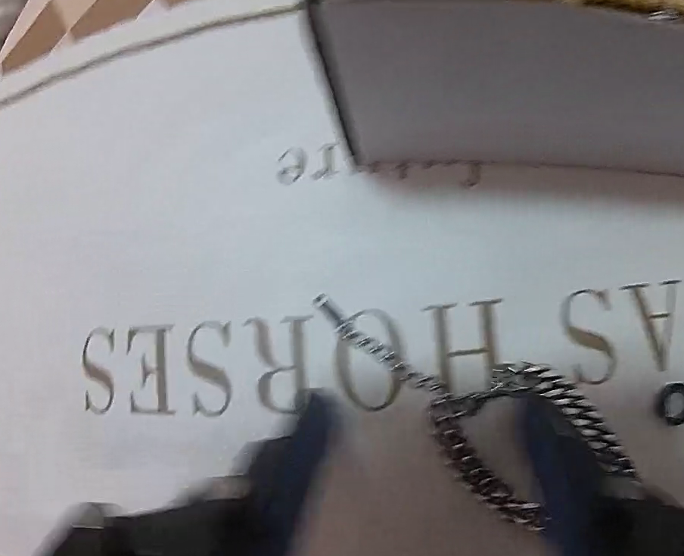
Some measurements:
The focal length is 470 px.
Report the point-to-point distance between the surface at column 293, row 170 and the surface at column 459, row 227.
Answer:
About 5.6 cm, straight-line.
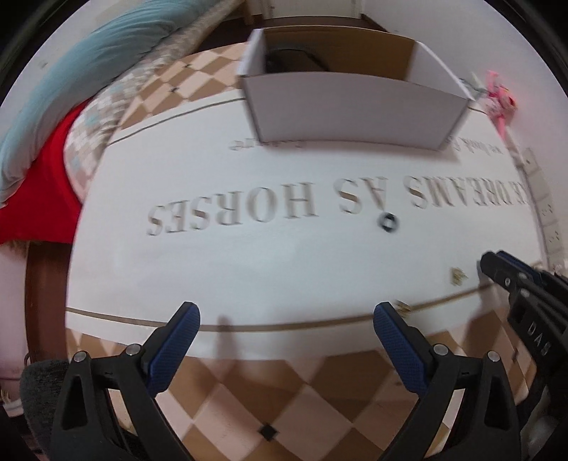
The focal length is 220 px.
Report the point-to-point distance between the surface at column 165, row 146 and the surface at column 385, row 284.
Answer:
About 24.3 cm, straight-line.
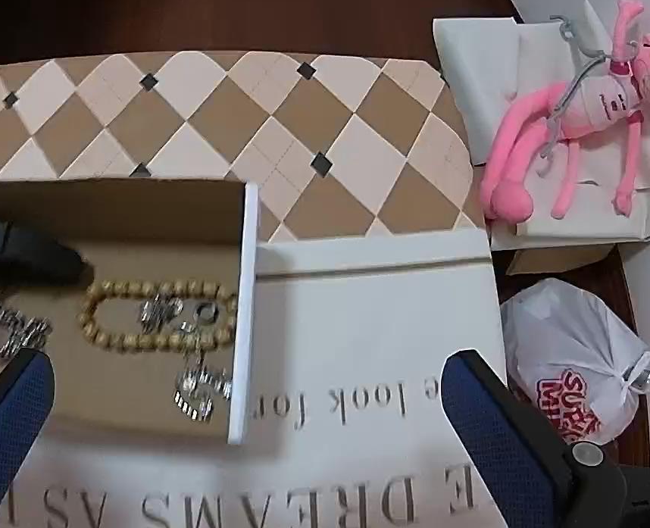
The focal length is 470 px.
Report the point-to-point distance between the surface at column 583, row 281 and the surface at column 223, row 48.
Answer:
About 85.8 cm, straight-line.
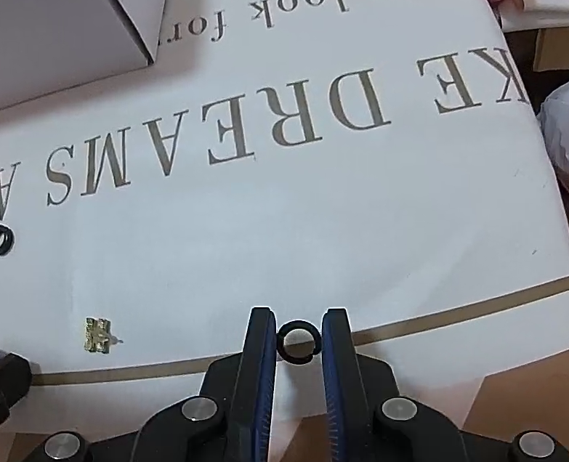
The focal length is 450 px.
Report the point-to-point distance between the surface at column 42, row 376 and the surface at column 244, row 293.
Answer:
About 9.2 cm, straight-line.
